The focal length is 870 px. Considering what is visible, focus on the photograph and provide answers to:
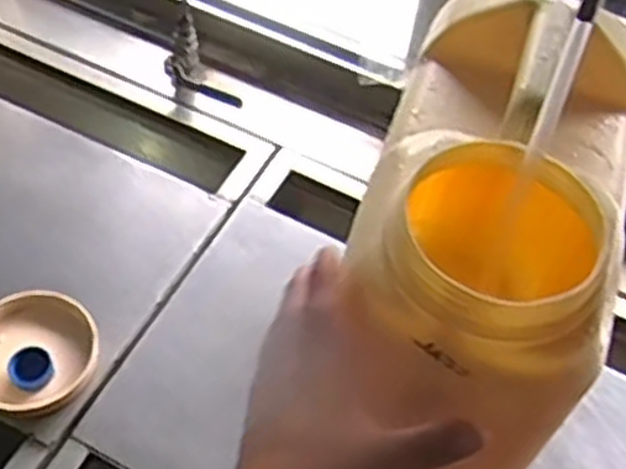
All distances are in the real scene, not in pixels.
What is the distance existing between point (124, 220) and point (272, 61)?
298 millimetres

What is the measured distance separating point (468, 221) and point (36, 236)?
1.582ft

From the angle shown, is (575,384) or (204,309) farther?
(204,309)

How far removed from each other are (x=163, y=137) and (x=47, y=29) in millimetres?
288

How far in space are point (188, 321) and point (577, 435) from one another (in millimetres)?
416

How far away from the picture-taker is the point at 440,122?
0.615m

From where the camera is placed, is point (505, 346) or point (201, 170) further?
point (201, 170)

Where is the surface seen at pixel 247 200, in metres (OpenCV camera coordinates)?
(-0.078, -0.041, 1.032)

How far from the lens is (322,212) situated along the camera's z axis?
1.039 m

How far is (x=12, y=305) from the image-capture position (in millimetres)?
894

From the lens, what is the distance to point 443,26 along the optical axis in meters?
0.663

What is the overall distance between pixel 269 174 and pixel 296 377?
23.39 inches

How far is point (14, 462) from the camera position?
823mm

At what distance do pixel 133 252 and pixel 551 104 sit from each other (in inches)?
24.18

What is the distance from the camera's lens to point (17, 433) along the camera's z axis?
838 millimetres

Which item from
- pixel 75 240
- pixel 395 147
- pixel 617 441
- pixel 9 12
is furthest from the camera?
pixel 9 12

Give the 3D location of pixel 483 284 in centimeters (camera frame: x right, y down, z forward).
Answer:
(18.5, 5.4, 95.2)

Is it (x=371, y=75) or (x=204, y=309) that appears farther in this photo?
(x=371, y=75)

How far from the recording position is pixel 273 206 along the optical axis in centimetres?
102.5

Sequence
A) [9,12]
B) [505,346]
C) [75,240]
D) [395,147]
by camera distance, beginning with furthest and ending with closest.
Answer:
[9,12] > [75,240] > [395,147] > [505,346]

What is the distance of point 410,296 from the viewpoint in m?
0.477

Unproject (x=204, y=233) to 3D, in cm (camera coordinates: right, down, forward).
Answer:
(-12.5, -0.1, 99.9)

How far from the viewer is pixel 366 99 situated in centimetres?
113.8
